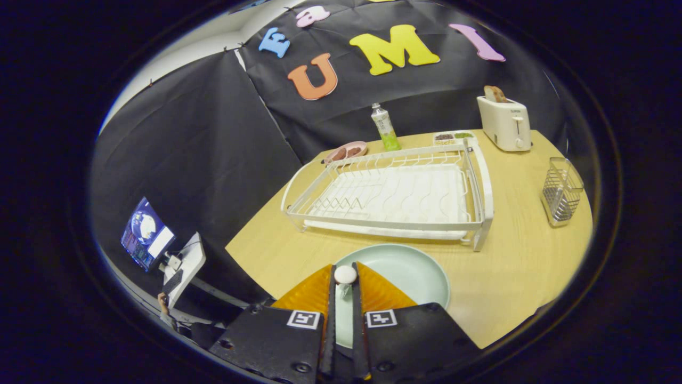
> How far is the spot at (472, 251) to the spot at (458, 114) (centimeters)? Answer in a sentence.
The spot at (472, 251) and the spot at (458, 114) are 70.3 cm apart.
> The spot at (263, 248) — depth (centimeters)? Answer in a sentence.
The distance from the camera to the spot at (263, 248) is 39.8 cm.
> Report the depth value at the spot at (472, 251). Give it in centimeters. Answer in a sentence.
In this image, the depth of the spot at (472, 251) is roughly 19.5 cm.
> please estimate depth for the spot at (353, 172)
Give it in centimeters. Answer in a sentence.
The spot at (353, 172) has a depth from the camera of 56.0 cm.
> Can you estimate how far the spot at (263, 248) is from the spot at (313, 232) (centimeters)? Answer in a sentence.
The Euclidean distance from the spot at (313, 232) to the spot at (263, 248) measures 15.5 cm.
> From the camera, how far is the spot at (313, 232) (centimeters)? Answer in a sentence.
From the viewpoint of this photo, the spot at (313, 232) is 38.7 cm away.
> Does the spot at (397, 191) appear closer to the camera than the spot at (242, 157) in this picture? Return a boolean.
true
